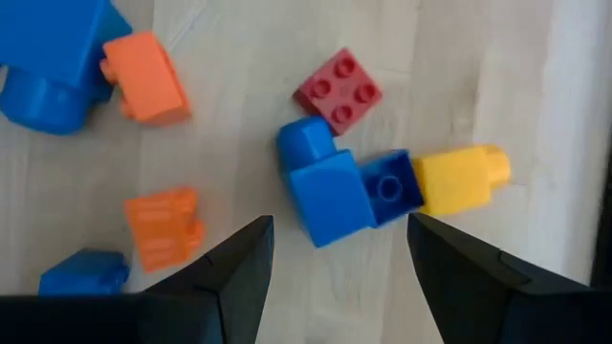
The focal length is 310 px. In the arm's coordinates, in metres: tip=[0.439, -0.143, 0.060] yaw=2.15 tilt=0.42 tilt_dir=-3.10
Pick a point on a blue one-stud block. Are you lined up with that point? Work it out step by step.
Blue one-stud block: pixel (92, 273)
Going straight down, the gripper lands at: (315, 214)
Gap right in the image ~ -0.091 m
Gap up in the image ~ -0.023 m
Image right, in the arm's axes = (cos(yaw), sin(yaw)) = (cos(2.15), sin(2.15)) = (-0.547, 0.837)
Image up, in the arm's axes = (-sin(yaw), cos(yaw)) = (-0.837, -0.547)
Move = gap right * image right + gap up * image up = -0.091 * (-0.547, 0.837) + (-0.023) * (-0.837, -0.547) = (0.069, -0.064) m
Goal = tip + move = (0.439, -0.143) + (0.069, -0.064) = (0.508, -0.207) m
Distance to move = sqrt(0.069**2 + (-0.064)**2) = 0.094 m
Lined up (within 0.02 m)? 0.094 >= 0.02, so no
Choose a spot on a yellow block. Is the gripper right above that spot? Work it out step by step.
Yellow block: pixel (460, 173)
Going straight down, the gripper lands at: (315, 214)
Gap right in the image ~ 0.076 m
Gap up in the image ~ 0.019 m
Image right, in the arm's axes = (cos(yaw), sin(yaw)) = (cos(2.15), sin(2.15)) = (-0.547, 0.837)
Image up, in the arm's axes = (-sin(yaw), cos(yaw)) = (-0.837, -0.547)
Move = gap right * image right + gap up * image up = 0.076 * (-0.547, 0.837) + 0.019 * (-0.837, -0.547) = (-0.057, 0.053) m
Goal = tip + move = (0.439, -0.143) + (-0.057, 0.053) = (0.382, -0.090) m
Distance to move = sqrt((-0.057)**2 + 0.053**2) = 0.078 m
Lined up (within 0.02 m)? 0.078 >= 0.02, so no
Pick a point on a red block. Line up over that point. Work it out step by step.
Red block: pixel (338, 94)
Going straight down, the gripper lands at: (315, 214)
Gap right in the image ~ 0.015 m
Gap up in the image ~ 0.057 m
Image right, in the arm's axes = (cos(yaw), sin(yaw)) = (cos(2.15), sin(2.15)) = (-0.547, 0.837)
Image up, in the arm's axes = (-sin(yaw), cos(yaw)) = (-0.837, -0.547)
Move = gap right * image right + gap up * image up = 0.015 * (-0.547, 0.837) + 0.057 * (-0.837, -0.547) = (-0.056, -0.019) m
Goal = tip + move = (0.439, -0.143) + (-0.056, -0.019) = (0.383, -0.162) m
Distance to move = sqrt((-0.056)**2 + (-0.019)**2) = 0.059 m
Lined up before moving (within 0.02 m)? 0.059 >= 0.02, so no
